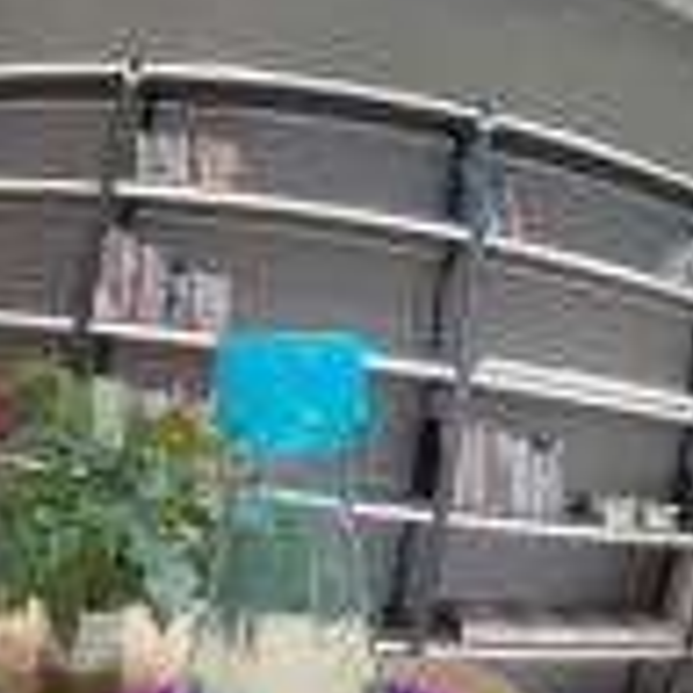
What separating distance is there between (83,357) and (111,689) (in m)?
1.31

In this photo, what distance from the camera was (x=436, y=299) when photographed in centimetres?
211.5

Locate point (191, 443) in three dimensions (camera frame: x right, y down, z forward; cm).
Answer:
(-16.0, 9.9, 63.6)

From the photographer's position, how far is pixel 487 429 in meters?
1.91

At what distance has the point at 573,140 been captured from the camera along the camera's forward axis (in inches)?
75.94

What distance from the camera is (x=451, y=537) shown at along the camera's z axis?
209.9 cm

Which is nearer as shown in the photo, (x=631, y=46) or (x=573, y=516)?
(x=573, y=516)

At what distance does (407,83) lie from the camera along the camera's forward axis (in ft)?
7.15

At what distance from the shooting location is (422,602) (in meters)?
1.72

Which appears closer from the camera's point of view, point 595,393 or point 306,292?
point 595,393

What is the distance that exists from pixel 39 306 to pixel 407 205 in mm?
1293

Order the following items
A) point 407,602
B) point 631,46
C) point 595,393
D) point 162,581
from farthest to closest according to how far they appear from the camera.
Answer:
point 631,46
point 407,602
point 595,393
point 162,581

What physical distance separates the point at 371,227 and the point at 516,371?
601 millimetres

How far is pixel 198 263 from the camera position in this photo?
6.666ft

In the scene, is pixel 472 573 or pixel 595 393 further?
pixel 472 573

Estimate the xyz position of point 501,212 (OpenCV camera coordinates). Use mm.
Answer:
(497, -433, 1949)

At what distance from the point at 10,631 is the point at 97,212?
4.338ft

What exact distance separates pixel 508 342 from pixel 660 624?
1.20 metres

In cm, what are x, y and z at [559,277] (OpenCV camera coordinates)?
(75.5, -25.7, 214.8)

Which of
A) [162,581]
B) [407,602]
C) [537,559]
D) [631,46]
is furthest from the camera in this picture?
[631,46]

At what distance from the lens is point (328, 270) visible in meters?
2.08

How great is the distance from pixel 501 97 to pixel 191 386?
1.55 meters

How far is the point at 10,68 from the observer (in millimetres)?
1729
